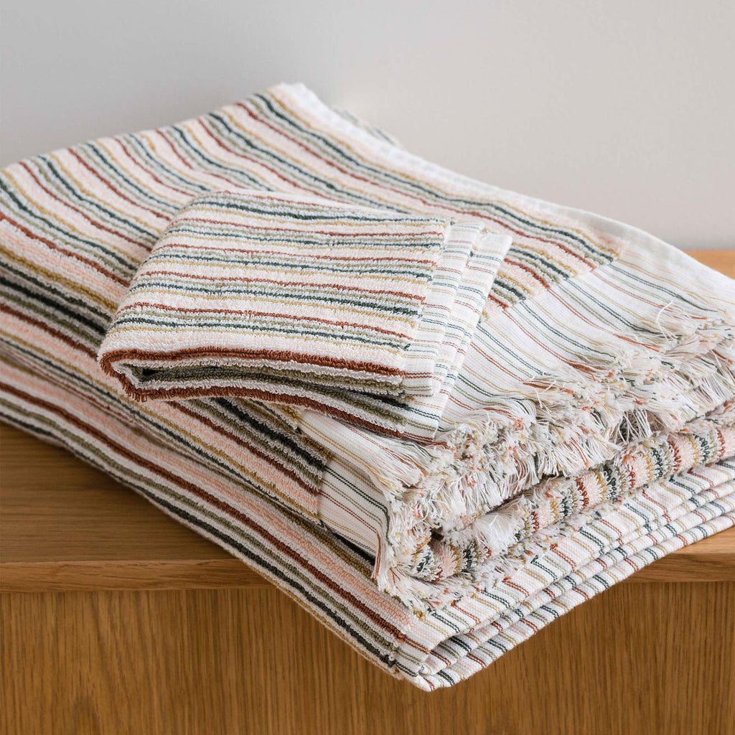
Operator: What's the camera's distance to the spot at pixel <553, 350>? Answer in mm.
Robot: Looks like 602 mm.
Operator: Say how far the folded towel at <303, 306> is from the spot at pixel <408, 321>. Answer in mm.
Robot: Straight line: 47 mm.
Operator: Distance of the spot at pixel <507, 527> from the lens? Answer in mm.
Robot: It's 569 mm away.
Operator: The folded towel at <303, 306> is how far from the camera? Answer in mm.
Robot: That's 564 mm.
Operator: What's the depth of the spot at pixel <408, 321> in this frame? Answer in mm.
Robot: The depth is 552 mm.
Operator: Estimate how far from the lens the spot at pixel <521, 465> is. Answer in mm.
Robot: About 563 mm from the camera.
